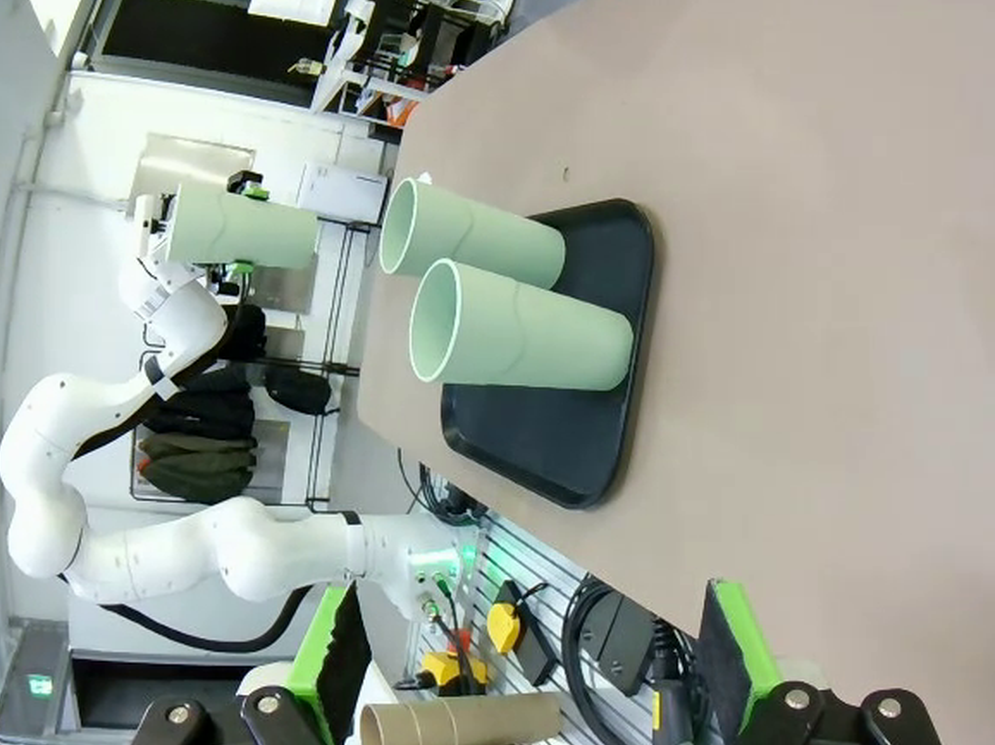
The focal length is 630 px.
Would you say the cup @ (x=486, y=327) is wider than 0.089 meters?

No.

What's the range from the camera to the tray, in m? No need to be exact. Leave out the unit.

0.57

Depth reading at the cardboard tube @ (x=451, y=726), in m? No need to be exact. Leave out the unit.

0.67

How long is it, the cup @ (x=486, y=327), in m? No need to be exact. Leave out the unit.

0.17

